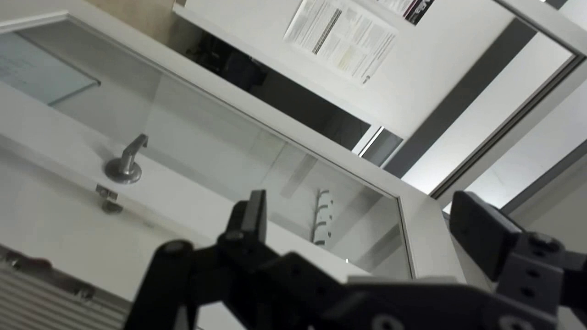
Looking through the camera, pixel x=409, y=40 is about 2.95m away.
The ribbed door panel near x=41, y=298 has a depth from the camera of 0.35m.
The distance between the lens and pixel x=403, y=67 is 3.13m.
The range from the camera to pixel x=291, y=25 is 3.09m.
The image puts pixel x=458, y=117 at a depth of 3.27m.
